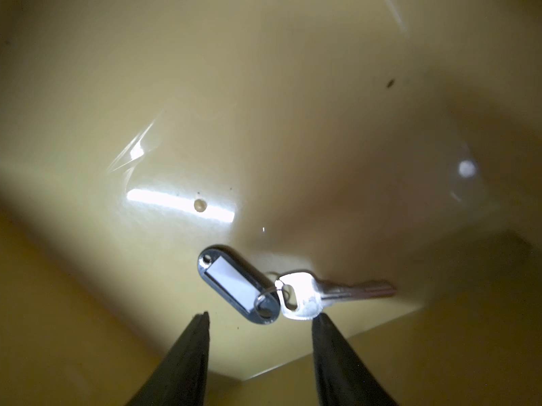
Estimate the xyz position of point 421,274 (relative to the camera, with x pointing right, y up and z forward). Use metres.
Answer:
(0.064, -0.029, 0.103)

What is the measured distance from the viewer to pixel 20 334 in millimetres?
100

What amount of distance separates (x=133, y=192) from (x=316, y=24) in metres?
0.10

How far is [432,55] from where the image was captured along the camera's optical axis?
0.246 ft

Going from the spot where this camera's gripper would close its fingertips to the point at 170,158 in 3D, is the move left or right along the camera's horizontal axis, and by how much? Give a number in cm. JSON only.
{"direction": "left", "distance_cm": 3.9}

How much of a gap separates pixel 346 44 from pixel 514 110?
0.189 ft

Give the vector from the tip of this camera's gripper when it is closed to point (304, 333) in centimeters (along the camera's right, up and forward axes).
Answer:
(2.3, -1.6, 2.8)

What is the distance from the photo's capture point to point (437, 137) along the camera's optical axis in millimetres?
83

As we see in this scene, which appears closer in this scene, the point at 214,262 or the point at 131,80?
the point at 131,80

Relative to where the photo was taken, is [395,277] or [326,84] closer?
[326,84]

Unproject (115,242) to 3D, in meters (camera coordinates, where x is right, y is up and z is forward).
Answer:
(-0.084, -0.020, 0.118)

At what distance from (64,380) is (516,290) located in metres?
0.20

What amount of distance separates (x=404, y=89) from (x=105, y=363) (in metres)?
0.18

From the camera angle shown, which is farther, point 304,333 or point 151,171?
point 304,333

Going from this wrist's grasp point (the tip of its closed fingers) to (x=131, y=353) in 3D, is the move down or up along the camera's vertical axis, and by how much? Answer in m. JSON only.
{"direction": "down", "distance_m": 0.035}

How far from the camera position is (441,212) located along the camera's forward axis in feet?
0.30

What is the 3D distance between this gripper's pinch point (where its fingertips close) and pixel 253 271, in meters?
0.03

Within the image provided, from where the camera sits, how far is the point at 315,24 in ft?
0.25

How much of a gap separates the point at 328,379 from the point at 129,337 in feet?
0.40

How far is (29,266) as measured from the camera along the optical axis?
114 mm

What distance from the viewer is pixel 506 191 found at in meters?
0.09

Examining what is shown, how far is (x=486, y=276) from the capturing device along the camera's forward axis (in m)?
0.10

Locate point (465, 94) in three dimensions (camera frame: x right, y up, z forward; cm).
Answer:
(6.3, 3.3, 7.8)

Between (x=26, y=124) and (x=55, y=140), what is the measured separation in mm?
13

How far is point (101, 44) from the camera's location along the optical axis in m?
0.08
